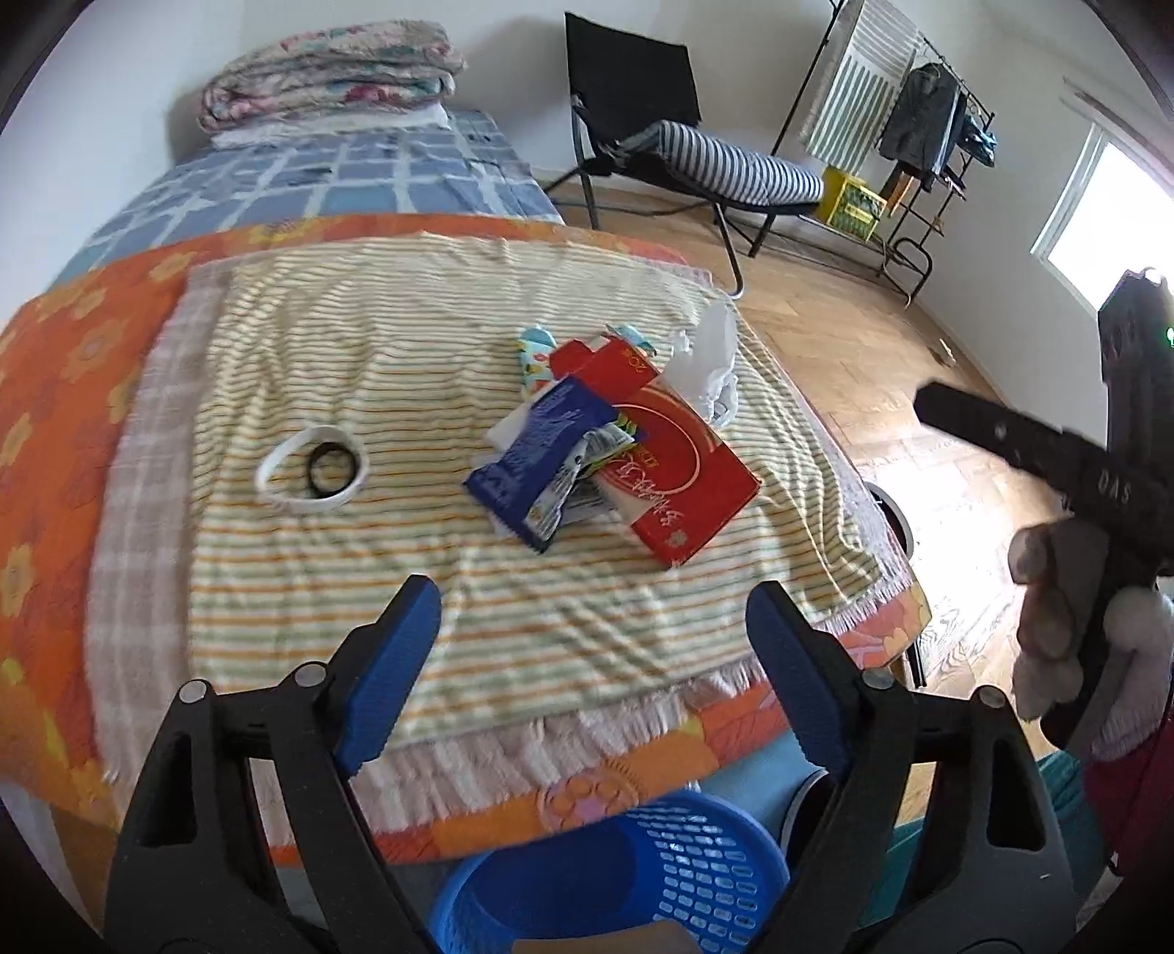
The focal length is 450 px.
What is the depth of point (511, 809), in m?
0.17
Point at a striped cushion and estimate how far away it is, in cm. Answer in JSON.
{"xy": [735, 173], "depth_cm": 85.2}
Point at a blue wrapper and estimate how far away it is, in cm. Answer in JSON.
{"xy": [532, 472], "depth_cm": 25.5}
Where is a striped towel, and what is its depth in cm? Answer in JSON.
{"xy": [389, 339], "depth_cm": 32.3}
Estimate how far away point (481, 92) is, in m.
1.22
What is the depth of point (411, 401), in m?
0.30
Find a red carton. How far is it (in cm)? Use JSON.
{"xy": [679, 485], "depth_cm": 27.1}
